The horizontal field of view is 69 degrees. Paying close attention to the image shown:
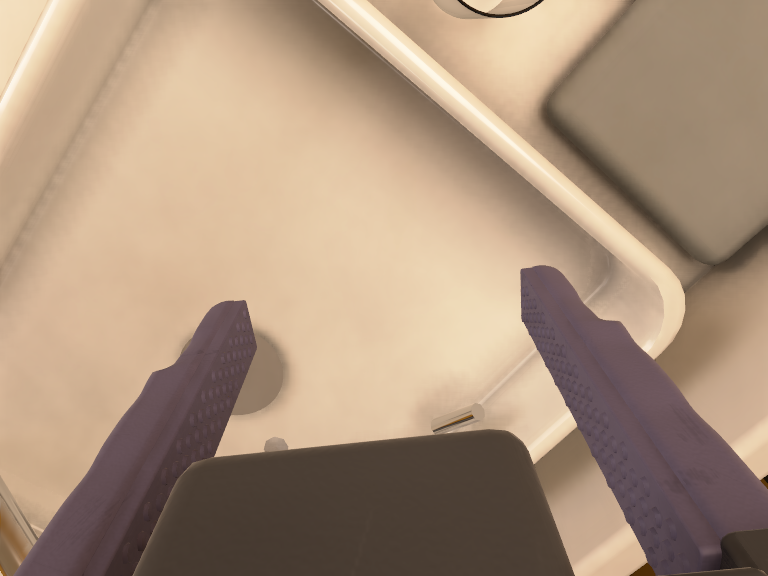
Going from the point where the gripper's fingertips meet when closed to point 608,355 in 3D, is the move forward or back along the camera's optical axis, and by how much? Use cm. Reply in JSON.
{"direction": "back", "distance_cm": 5.4}

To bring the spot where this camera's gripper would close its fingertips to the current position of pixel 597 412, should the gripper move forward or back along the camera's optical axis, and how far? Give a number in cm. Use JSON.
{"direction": "back", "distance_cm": 6.2}

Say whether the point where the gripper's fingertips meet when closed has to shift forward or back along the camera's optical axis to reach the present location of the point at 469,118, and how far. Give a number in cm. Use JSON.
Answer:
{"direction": "forward", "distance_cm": 18.3}

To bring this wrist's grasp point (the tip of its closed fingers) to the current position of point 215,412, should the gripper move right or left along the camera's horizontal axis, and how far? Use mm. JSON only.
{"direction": "left", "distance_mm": 40}

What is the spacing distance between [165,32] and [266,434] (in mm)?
379

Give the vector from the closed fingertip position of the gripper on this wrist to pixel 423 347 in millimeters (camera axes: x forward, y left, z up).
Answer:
(367, -37, -51)

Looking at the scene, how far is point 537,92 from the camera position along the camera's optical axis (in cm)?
45.9

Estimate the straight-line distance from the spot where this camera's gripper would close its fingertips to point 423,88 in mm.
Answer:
223

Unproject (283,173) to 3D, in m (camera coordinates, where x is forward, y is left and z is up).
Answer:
(0.467, 0.084, 0.095)

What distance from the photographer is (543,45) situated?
0.445m

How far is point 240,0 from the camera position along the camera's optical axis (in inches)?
16.30

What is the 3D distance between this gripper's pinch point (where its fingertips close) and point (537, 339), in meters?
0.045

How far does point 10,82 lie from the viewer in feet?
1.124

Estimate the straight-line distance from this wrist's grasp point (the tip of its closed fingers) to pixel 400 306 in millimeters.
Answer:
350

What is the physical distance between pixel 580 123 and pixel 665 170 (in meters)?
0.082

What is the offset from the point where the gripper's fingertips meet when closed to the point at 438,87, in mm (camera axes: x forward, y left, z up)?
(175, -33, 129)

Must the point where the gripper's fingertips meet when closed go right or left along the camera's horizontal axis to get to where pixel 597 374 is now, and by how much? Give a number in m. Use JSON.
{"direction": "right", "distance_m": 0.042}

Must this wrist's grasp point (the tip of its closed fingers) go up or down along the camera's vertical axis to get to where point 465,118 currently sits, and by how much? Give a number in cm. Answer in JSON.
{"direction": "up", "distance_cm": 11.3}

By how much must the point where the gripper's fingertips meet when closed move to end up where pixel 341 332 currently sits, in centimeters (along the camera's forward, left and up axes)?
(36.0, 4.0, -3.6)

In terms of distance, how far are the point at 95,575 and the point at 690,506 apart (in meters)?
0.085
